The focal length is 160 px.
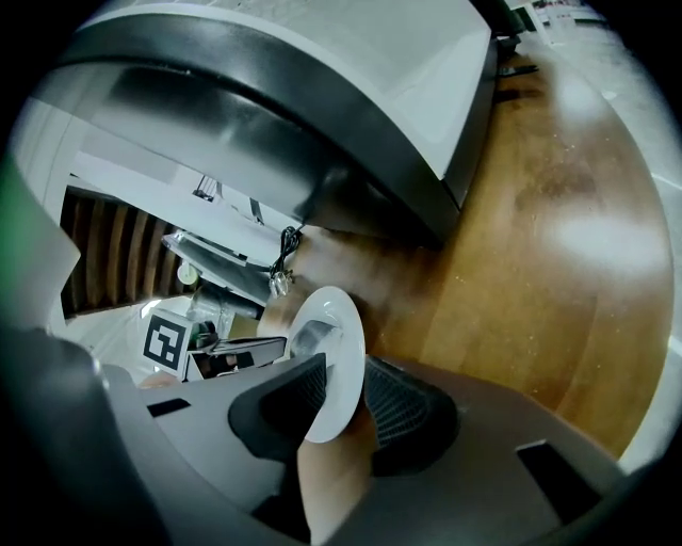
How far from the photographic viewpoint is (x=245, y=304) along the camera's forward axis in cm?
242.9

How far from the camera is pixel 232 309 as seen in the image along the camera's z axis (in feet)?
7.464

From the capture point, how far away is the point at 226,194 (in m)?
1.250

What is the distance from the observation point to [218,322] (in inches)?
84.74
